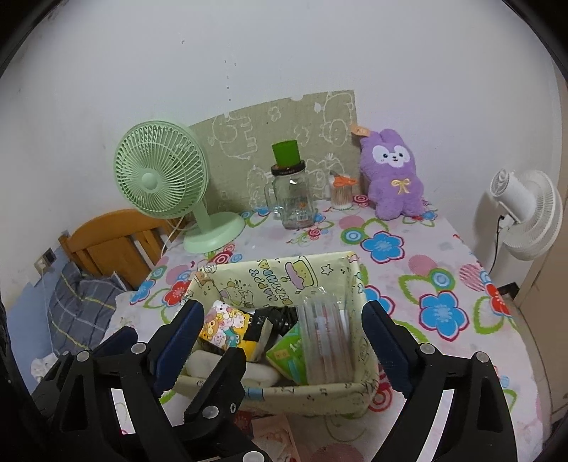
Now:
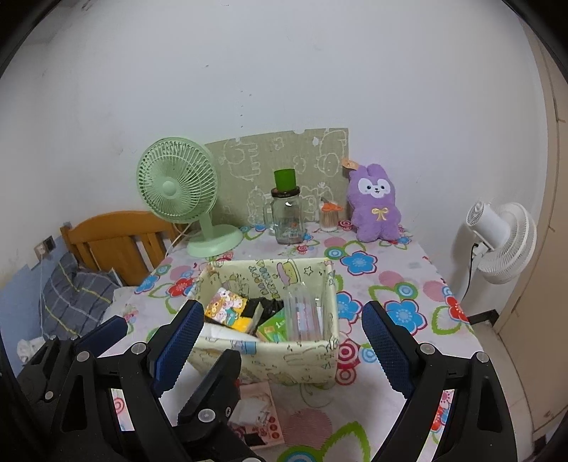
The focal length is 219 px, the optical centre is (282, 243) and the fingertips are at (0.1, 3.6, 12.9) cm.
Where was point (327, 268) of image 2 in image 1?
[352, 266]
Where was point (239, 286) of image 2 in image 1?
[240, 293]
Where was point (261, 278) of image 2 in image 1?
[267, 283]
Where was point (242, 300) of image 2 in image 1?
[244, 316]
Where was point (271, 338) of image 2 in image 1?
[285, 365]
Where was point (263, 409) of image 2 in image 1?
[281, 455]
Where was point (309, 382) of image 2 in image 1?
[336, 414]
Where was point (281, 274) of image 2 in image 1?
[292, 276]
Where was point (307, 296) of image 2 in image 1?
[328, 304]
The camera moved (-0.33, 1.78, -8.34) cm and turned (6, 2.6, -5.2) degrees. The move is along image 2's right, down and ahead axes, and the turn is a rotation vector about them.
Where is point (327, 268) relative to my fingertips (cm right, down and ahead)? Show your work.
Match in image 1: (352, 266)
Lens distortion: small
Corrected for the turn = (352, 266) rotated by (-6, -2.6, 5.2) degrees = (339, 295)
Shift in y = 295 - 268 = 27 px
Pixels from centre = 295 - 243 = 52 px
Depth = (focal length * move down - pixels from centre * move ahead) / shift = (219 * 1.78 - 52 * (-8.34)) / 27 = (389.82 - (-433.68)) / 27 = 823.5 / 27 = 30.5 cm
Right of the camera = (x - centre x) * depth / focal length = (327 - 282) * 30.5 / 219 = 6.3 cm
Down from the camera = (y - centre y) * depth / focal length = (268 - 243) * 30.5 / 219 = 3.5 cm
From the fingertips = (right, down, depth) - fingertips = (6.3, 3.5, 30.5) - (0.1, 3.6, 12.9) = (6.2, -0.1, 17.6) cm
Between the fingers? no
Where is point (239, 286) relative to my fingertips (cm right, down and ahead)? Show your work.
Match in image 1: (240, 293)
Lens distortion: small
Corrected for the turn = (240, 293) rotated by (-6, -2.6, 5.2) degrees = (223, 314)
Shift in y = 314 - 286 = 28 px
Pixels from centre = 314 - 243 = 71 px
Depth = (focal length * move down - pixels from centre * move ahead) / shift = (219 * 1.78 - 71 * (-8.34)) / 28 = (389.82 - (-592.14)) / 28 = 981.96 / 28 = 35.1 cm
Right of the camera ~ -7.1 cm
Down from the camera ~ 7.0 cm
From the fingertips = (right, down, depth) - fingertips = (-7.1, 7.0, 35.1) - (0.1, 3.6, 12.9) = (-7.2, 3.4, 22.2) cm
Between the fingers? no
